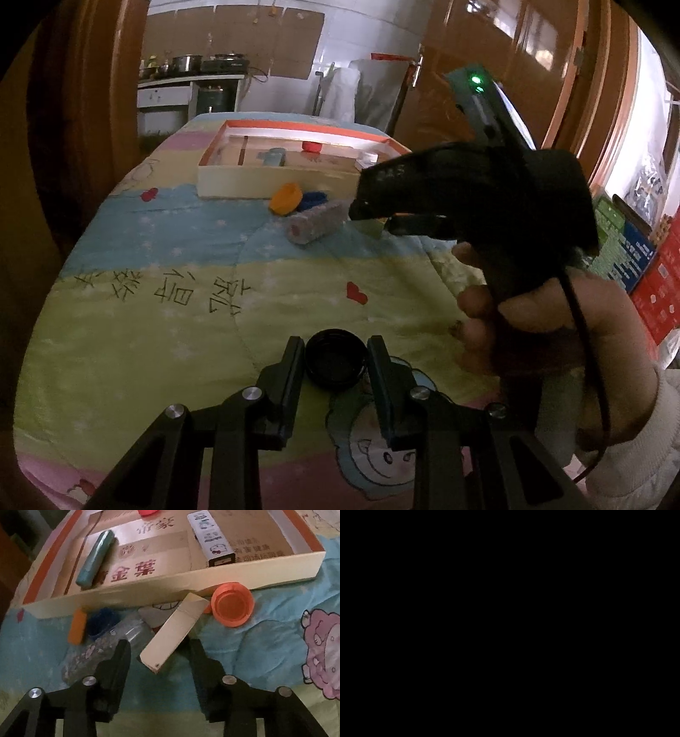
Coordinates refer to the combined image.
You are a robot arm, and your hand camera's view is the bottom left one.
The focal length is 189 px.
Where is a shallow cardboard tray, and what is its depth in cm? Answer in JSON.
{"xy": [195, 585], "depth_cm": 13.2}
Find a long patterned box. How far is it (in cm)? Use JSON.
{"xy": [210, 538], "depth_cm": 16.3}
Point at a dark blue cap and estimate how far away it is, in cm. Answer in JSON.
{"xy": [102, 622], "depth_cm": 14.7}
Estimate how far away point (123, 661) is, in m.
0.094
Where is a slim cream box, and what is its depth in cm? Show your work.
Location: (175, 633)
Endpoints: (164, 623), (183, 639)
Size in the image = sqrt((183 - 164)**2 + (639 - 623)**2) = 25 px
True size ~ 1.6 cm
Distance = focal length * true size / size in the image = 189 * 1.6 / 25 = 12.1 cm
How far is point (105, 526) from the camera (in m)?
0.263
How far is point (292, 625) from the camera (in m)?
0.108
